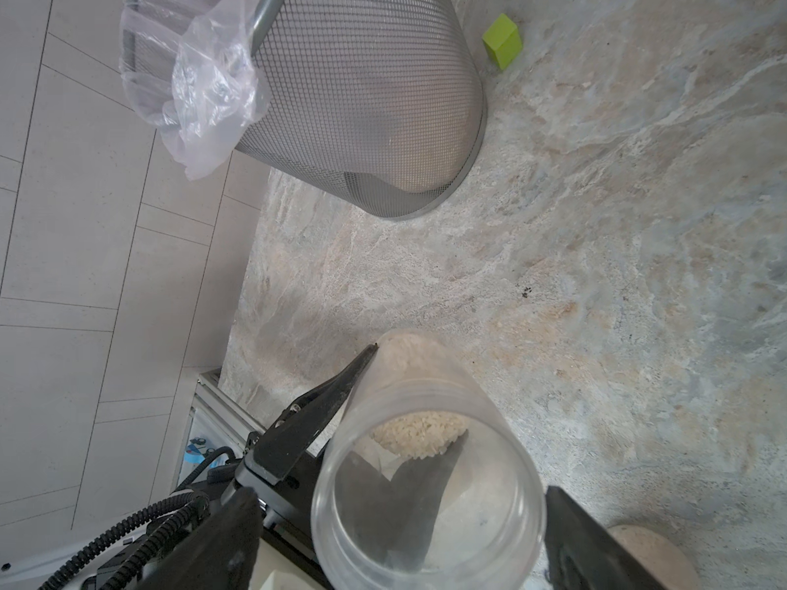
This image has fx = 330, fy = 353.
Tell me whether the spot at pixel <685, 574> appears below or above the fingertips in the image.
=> below
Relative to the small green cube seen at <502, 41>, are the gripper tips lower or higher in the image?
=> lower
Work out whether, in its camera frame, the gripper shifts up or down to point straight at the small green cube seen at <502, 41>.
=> up
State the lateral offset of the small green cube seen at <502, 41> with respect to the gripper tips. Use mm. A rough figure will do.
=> 117 millimeters to the right
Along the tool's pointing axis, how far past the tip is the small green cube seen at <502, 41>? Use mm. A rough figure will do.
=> 396 millimeters
